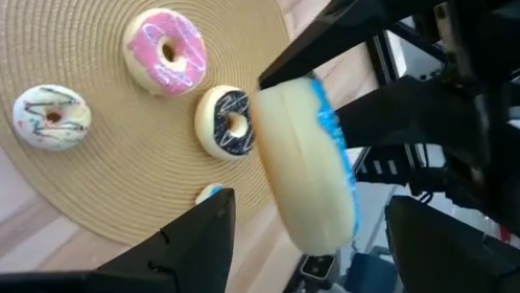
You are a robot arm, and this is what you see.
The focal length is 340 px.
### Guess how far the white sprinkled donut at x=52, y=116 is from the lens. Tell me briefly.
Around 25.0 cm.

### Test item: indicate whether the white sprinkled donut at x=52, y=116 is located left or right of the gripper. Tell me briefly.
Left, that's it.

